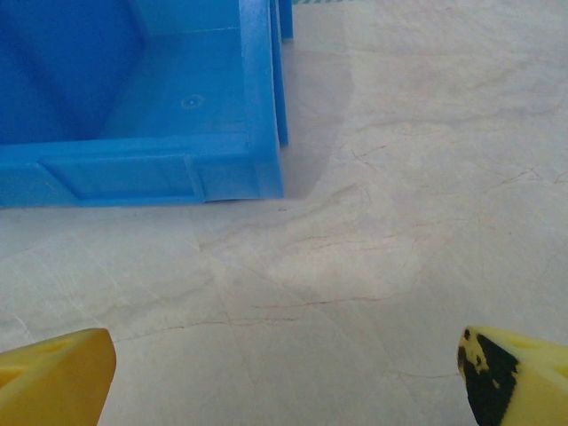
Is pixel 394,176 further away from the camera than pixel 272,307? Format: JSON
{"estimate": true}
Give the depth of pixel 505,79 relative to the camera. Measure in cm. Format: JSON
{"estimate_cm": 24.7}
Find the distance between pixel 489,180 and the camera. Measure in cm. Format: JSON
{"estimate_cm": 19.5}
Is pixel 522,104 nearer to the camera than pixel 161,18, or the other way round? Format: JSON
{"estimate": "pixel 522,104"}
How far off is pixel 355,23 from whoever took this picture? Measure in cm. Format: JSON
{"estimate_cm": 31.7}
